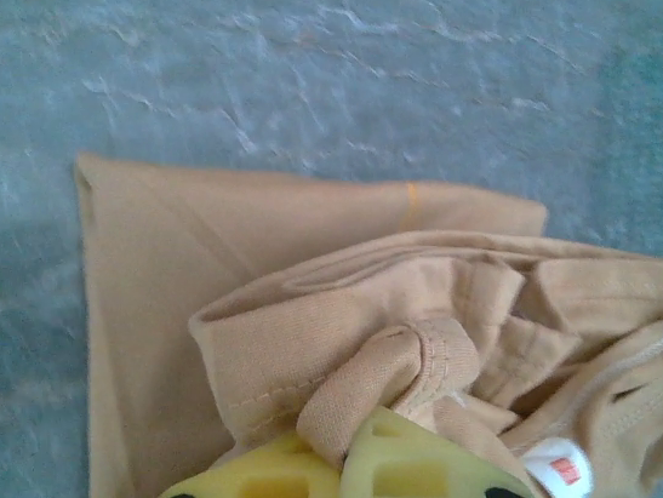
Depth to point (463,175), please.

255 mm

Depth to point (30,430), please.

145 mm

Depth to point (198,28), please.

176 mm

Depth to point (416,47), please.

236 mm

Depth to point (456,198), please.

235 mm

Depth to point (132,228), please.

160 mm

